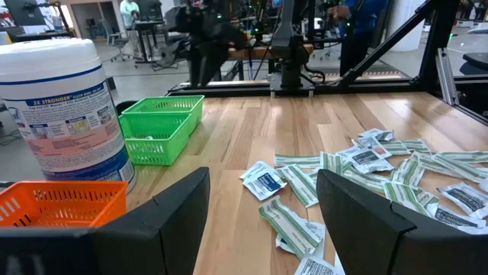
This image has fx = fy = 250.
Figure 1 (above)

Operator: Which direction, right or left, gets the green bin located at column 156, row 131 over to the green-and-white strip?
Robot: Right.
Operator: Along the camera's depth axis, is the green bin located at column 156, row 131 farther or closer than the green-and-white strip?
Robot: Farther.
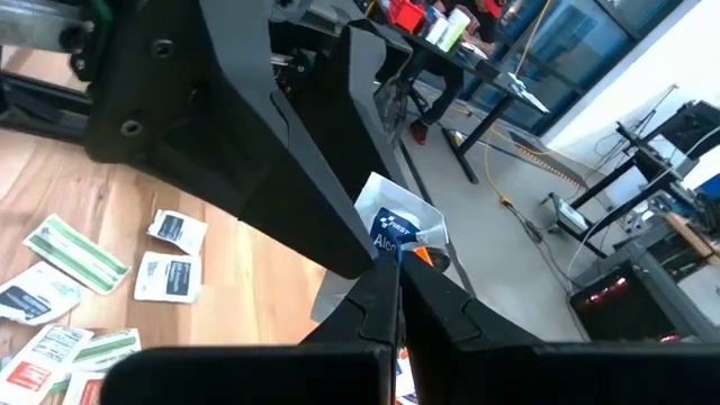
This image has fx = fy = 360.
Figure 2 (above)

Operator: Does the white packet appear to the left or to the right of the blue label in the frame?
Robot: Left.
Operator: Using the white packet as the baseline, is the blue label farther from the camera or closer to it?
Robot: Closer.
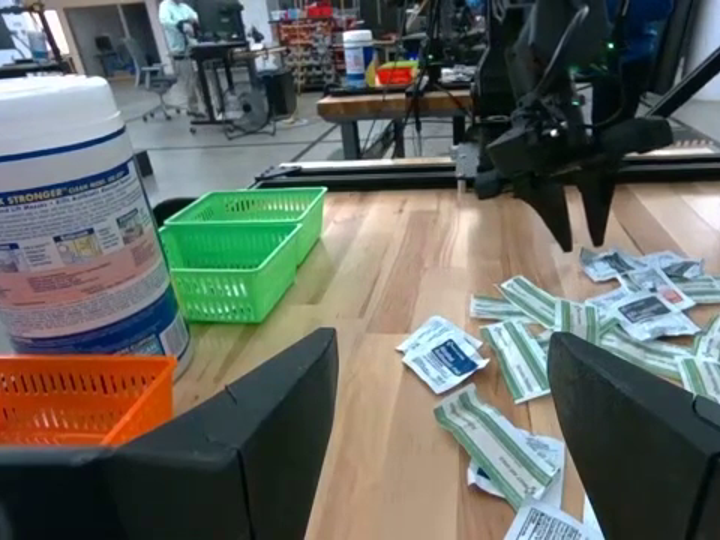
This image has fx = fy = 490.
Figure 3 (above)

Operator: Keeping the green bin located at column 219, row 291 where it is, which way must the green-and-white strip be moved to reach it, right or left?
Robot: Left.
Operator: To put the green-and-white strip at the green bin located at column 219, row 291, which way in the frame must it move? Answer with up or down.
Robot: Up.
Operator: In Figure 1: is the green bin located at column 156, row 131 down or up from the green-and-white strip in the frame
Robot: Up.
